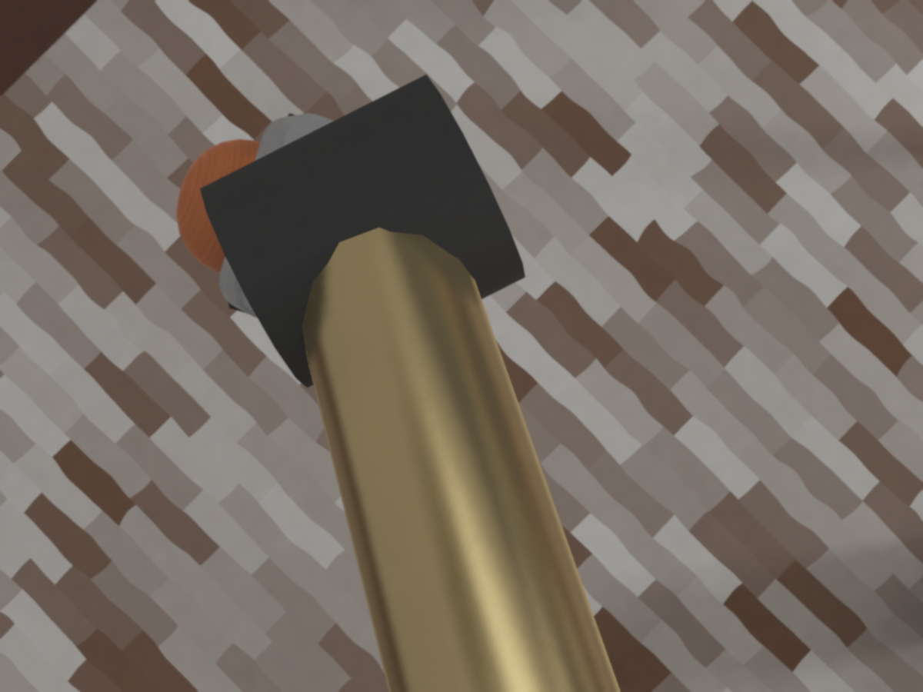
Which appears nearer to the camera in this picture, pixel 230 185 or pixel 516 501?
pixel 516 501

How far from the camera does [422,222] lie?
16.50 inches

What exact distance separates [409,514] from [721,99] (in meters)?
0.58

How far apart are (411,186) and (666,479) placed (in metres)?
0.49

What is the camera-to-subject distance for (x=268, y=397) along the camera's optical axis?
858mm

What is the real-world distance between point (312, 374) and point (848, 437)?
1.775ft

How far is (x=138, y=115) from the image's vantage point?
86.5 centimetres

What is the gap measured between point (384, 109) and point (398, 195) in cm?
3.6

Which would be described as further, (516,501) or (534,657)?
(516,501)

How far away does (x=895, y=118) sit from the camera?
2.832ft

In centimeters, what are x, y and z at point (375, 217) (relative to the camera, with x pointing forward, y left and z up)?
(41.8, 2.9, 4.3)

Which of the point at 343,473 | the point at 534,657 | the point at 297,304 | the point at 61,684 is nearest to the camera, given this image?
the point at 534,657

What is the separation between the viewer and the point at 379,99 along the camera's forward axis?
441mm

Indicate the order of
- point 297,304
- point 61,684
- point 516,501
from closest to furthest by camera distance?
1. point 516,501
2. point 297,304
3. point 61,684

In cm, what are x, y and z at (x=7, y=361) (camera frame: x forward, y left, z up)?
(85.9, 31.1, -1.1)

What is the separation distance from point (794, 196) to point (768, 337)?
0.10 meters

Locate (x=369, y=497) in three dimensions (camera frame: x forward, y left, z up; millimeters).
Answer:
(373, 27, -45)

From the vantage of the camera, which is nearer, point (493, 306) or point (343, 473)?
point (343, 473)

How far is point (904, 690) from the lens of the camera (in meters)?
0.85

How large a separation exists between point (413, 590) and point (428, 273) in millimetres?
110

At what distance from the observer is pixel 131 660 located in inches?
33.57

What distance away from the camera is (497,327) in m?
0.86

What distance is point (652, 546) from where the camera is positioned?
854 mm
